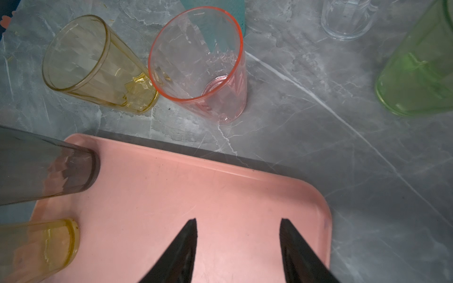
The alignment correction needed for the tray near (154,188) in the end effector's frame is 10.4 cm left and 6.2 cm down.
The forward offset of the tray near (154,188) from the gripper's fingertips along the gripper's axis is 9.6 cm.
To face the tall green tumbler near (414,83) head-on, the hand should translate 14.6 cm right and 6.6 cm up.
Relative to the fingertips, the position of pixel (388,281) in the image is lower.
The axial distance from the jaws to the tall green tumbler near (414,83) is 7.0 cm.
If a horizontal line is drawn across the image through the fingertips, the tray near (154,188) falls above it.
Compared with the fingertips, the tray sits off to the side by 10.4 cm left.
